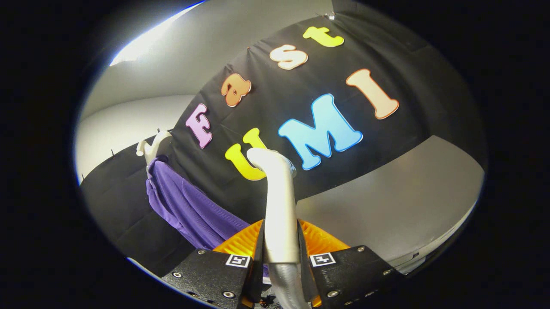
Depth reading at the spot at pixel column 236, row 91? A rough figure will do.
75 centimeters
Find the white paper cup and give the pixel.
no white paper cup in view
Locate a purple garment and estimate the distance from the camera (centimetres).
column 189, row 206, 28 centimeters
